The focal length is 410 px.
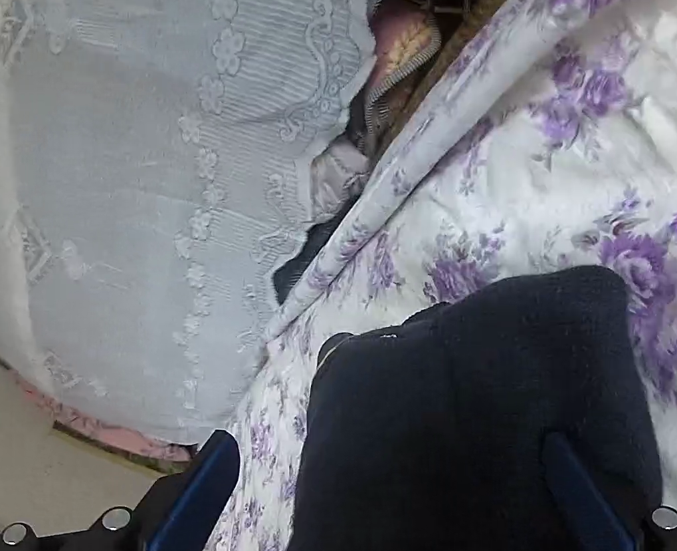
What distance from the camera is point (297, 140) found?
0.455m

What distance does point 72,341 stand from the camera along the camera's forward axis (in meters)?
0.843

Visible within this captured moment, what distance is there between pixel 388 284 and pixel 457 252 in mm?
73

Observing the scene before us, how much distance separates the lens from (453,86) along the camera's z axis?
0.737 feet

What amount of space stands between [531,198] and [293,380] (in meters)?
0.334

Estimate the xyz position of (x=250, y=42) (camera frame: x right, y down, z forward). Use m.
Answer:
(-0.095, -0.237, 0.360)

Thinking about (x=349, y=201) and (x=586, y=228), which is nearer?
(x=586, y=228)

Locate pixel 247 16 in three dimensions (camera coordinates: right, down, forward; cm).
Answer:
(-9.8, -25.7, 33.9)

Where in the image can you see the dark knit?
(457, 468)

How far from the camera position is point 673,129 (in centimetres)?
8.5

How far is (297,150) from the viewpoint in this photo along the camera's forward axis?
0.468 meters

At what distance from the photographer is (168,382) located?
898 mm

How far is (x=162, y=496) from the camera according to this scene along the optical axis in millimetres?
80

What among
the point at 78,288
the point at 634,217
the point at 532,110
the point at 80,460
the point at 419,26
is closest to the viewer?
the point at 634,217

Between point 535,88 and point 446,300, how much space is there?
106 mm

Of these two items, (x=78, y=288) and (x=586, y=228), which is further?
(x=78, y=288)

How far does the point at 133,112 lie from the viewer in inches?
18.11

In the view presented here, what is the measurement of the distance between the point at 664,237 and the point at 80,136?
2.184ft
